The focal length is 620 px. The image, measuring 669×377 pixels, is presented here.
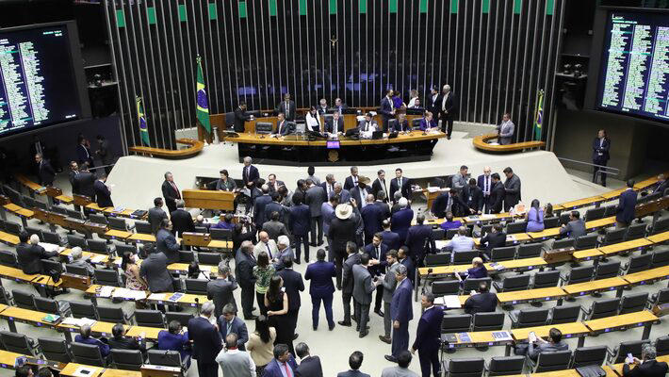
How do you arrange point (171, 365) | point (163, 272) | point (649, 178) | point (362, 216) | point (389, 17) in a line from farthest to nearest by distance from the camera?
1. point (389, 17)
2. point (649, 178)
3. point (362, 216)
4. point (163, 272)
5. point (171, 365)

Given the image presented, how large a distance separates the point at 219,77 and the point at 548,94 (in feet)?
31.2

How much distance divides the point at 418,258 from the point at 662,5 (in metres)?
8.82

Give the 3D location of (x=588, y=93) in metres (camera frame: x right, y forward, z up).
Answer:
(6.29, 15.38, 2.35)

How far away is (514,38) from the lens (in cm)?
1738

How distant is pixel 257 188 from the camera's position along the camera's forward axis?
12.4 meters

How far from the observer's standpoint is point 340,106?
56.3 ft

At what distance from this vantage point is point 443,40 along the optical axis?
18.5 metres

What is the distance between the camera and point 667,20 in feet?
43.8

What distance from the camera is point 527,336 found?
8273mm

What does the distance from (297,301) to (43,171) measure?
30.9 ft

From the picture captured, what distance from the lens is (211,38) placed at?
18.3 metres

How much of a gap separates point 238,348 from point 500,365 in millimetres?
3258

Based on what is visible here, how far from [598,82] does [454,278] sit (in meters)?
7.69

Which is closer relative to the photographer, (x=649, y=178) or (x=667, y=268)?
(x=667, y=268)

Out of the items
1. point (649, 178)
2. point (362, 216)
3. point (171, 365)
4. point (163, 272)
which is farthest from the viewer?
point (649, 178)

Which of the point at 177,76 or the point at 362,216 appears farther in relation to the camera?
the point at 177,76

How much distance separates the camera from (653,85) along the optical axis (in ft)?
45.8

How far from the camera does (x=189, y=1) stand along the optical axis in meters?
17.8

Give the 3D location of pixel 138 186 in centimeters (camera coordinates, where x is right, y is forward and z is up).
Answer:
(-483, 1526, 6)

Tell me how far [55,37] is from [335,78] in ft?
26.6

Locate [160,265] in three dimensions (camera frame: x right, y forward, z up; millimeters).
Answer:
(-2605, 9297, -1151)
